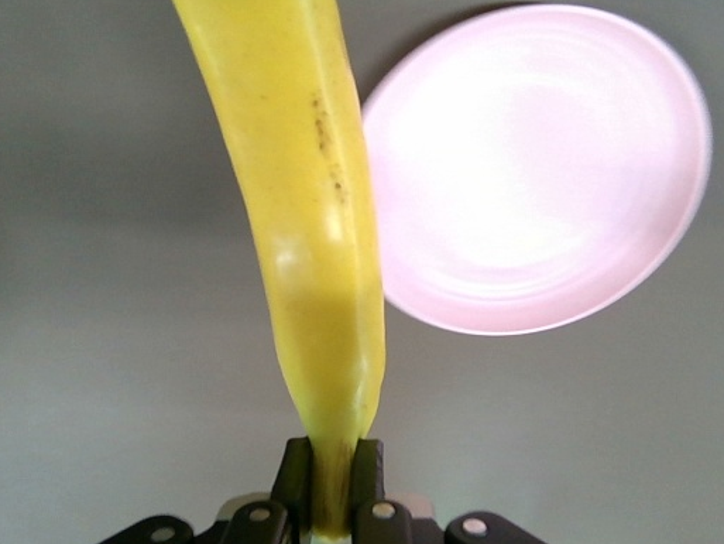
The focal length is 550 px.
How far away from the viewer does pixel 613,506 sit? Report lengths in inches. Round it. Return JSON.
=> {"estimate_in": 20}
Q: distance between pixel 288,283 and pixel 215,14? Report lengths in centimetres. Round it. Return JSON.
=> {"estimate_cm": 6}
